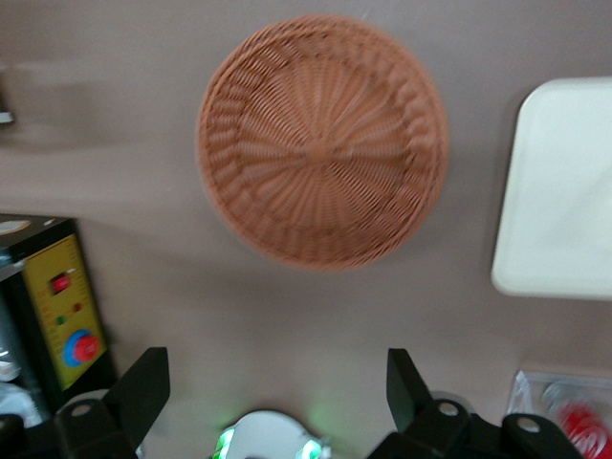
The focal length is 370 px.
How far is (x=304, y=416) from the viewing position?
675 millimetres

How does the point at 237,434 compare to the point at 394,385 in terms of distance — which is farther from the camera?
the point at 237,434

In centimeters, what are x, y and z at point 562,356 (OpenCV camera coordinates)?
(37.1, 17.8, 53.8)

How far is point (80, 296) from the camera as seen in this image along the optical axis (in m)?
0.599

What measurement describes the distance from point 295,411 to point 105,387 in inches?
13.86

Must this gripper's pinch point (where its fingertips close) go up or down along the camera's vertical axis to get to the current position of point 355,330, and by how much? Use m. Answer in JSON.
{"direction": "down", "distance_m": 0.098}

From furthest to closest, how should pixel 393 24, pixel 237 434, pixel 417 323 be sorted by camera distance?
pixel 237 434
pixel 417 323
pixel 393 24

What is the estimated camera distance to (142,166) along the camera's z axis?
534mm

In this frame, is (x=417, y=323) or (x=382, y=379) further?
(x=382, y=379)

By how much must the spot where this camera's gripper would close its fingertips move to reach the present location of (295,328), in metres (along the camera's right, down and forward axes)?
(-0.008, 0.099, 0.436)

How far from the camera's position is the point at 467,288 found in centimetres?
52.1

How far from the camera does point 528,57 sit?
1.323 ft

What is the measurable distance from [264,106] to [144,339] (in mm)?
471

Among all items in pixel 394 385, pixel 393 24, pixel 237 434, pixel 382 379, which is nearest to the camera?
pixel 394 385

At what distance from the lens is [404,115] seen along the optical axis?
0.430 m

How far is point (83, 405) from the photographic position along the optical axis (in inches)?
4.14

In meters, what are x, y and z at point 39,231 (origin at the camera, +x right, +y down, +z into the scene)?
(-0.383, -0.004, 0.525)

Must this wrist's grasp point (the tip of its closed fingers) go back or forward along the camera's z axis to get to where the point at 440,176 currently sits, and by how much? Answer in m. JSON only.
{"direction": "forward", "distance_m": 0.249}

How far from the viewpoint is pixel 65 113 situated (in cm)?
52.1

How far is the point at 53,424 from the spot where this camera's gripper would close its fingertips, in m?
0.085

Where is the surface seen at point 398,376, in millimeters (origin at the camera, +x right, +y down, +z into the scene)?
(31, 48, 126)

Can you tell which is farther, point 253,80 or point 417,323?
point 417,323

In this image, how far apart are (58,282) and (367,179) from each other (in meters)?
0.480

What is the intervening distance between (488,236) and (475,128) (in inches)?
5.62

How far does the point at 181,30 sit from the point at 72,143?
23.9 cm

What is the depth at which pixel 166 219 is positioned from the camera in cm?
56.1

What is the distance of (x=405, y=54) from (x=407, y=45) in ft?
0.197
